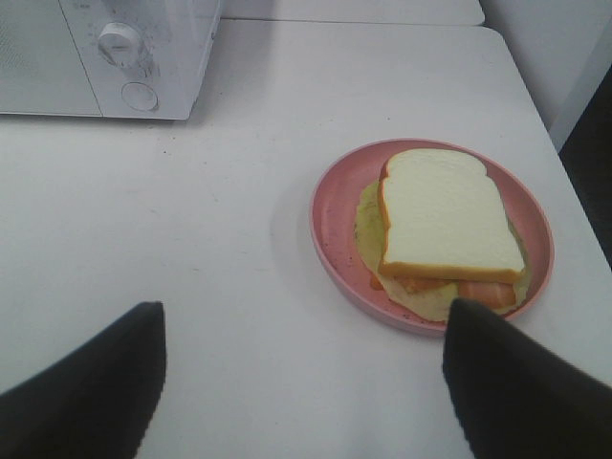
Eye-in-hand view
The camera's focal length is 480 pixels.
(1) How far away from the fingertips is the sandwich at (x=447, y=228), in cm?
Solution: About 28.7 cm
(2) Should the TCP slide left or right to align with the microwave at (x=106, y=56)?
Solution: Left
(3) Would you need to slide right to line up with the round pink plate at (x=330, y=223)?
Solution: Yes
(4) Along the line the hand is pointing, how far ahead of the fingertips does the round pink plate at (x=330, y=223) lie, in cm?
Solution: About 29.8 cm
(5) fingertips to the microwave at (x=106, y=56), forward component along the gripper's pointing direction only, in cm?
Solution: About 36.5 cm
